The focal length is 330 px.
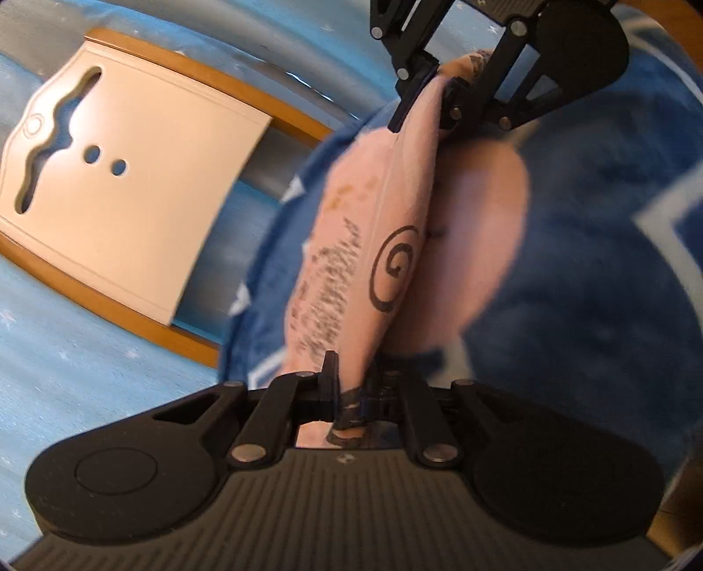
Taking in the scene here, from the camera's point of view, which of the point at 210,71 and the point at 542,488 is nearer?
the point at 542,488

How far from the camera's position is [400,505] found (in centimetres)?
4.5

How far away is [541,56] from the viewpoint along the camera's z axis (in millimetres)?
97

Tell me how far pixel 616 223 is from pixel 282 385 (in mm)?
142

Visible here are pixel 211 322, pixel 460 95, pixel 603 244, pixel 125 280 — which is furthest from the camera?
pixel 211 322

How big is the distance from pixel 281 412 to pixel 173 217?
0.381 m

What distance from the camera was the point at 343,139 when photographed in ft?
1.292

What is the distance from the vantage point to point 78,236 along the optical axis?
32.3 centimetres

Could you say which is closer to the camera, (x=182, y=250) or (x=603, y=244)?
(x=603, y=244)

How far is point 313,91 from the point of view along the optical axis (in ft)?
1.531

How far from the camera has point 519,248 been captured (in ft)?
0.431

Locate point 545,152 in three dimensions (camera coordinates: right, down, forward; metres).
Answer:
(0.101, -0.065, 0.136)

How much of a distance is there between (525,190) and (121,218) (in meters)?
0.435

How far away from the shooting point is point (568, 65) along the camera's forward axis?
92 millimetres

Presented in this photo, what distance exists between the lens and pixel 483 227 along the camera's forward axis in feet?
0.492

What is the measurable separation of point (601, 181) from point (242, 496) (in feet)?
0.549

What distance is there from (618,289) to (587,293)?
14 mm

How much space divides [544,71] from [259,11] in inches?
18.81

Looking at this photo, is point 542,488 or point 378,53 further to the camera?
point 378,53

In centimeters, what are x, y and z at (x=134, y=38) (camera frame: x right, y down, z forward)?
(-34.7, -39.3, 33.8)

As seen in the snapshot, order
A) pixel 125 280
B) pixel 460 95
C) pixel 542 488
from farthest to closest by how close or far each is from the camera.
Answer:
pixel 125 280 > pixel 460 95 > pixel 542 488

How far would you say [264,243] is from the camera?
15.72 inches

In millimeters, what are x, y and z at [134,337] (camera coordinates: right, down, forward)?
(-269, 75, 348)
